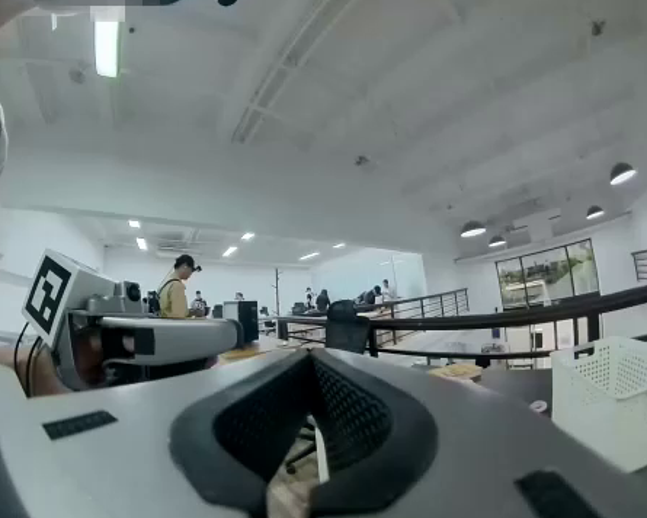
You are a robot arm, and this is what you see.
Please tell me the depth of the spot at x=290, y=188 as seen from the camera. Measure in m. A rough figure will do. about 3.30 metres
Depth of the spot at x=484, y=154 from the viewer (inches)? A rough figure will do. about 139 inches
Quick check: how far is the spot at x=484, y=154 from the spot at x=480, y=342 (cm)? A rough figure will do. about 600 centimetres
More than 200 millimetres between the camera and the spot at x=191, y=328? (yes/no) no
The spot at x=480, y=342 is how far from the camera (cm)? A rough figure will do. about 634 centimetres
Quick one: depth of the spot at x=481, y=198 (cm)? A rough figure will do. about 505 centimetres
